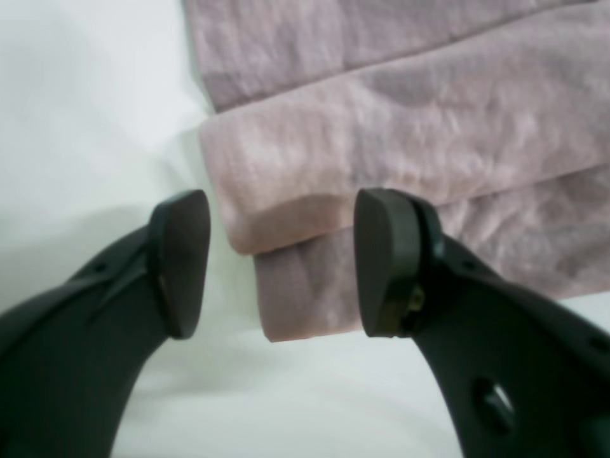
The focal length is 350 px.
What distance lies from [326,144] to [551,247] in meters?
0.09

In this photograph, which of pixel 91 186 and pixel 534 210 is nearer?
pixel 534 210

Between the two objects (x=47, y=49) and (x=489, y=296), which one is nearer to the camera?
(x=489, y=296)

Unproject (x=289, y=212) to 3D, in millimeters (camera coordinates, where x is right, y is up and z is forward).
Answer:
(-6, 7, 140)

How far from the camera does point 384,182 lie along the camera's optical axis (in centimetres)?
13.5

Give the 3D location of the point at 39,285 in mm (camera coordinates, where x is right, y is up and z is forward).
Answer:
(-163, -35, 204)

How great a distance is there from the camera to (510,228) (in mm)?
134

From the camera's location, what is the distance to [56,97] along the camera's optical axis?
0.589 ft

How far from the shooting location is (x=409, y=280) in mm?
79

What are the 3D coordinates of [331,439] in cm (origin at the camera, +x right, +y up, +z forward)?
(1.3, -10.4, 16.9)

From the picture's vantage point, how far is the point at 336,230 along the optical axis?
14.6cm

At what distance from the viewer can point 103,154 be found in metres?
0.18

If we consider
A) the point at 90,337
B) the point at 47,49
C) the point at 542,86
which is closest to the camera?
the point at 90,337

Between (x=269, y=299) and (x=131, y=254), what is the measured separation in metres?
0.08

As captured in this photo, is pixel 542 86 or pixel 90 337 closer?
pixel 90 337

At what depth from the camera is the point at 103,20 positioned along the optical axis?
0.543 ft

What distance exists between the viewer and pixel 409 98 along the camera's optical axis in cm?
12.9

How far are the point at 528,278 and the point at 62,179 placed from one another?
0.23m

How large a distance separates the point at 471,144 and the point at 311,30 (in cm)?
7.7

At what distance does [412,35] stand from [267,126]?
0.06m

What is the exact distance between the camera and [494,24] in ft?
0.41

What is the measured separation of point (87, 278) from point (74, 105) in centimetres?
15.1

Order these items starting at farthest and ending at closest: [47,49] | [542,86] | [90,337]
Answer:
[47,49]
[542,86]
[90,337]
